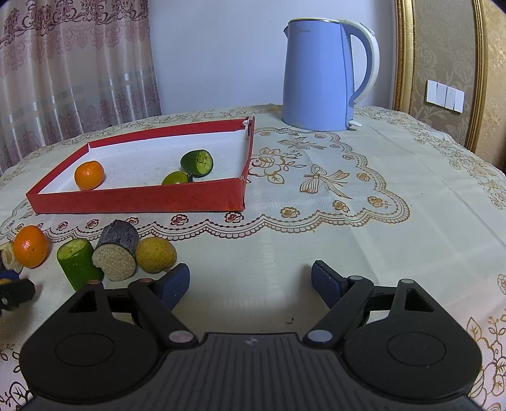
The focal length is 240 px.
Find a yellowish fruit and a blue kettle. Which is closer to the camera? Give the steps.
Yellowish fruit: pixel (155, 254), depth ~ 15.2 cm
Blue kettle: pixel (320, 97), depth ~ 38.5 cm
Depths: 15.2 < 38.5
Answer: yellowish fruit
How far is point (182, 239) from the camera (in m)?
0.192
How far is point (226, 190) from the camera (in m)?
0.202
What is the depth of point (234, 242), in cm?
18.8
